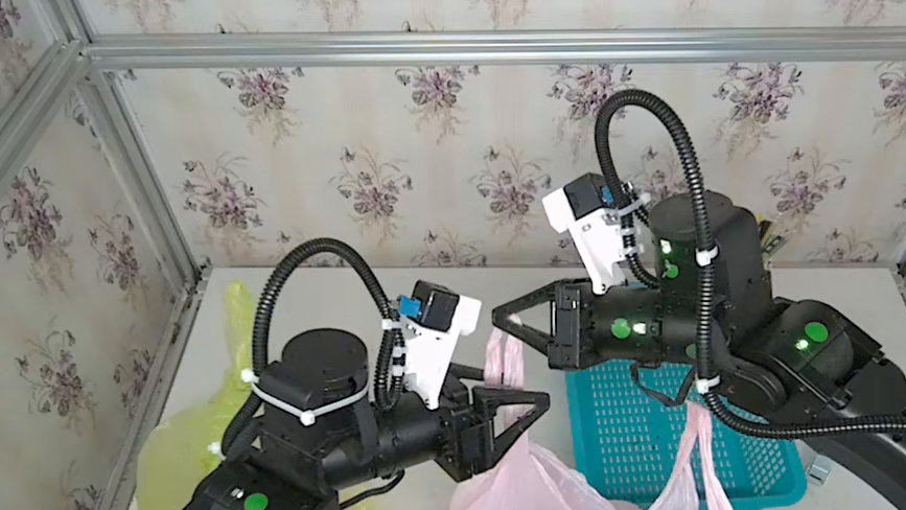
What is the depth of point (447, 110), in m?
1.06
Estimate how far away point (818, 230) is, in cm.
122.1
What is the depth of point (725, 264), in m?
0.48
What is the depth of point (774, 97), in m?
1.05
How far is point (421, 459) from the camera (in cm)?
58.7
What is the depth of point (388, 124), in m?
1.07
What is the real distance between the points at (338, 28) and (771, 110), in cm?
59.5
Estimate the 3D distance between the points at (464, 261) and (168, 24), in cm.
52.4
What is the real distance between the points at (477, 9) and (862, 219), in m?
0.68
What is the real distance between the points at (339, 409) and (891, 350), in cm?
90.9
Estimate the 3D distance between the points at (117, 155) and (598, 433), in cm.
75.3
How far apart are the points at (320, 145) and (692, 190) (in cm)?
77.3
